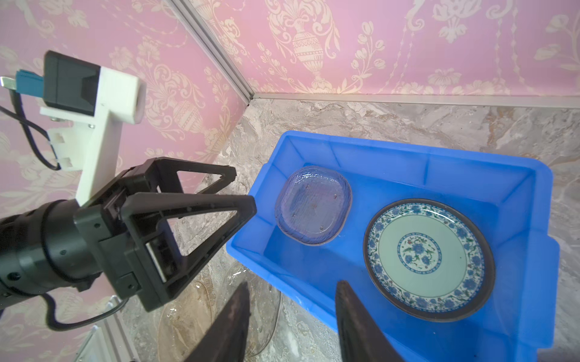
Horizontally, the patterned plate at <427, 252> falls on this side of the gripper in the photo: right
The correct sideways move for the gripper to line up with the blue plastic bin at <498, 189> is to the right.
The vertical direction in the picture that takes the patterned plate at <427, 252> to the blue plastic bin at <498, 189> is up.
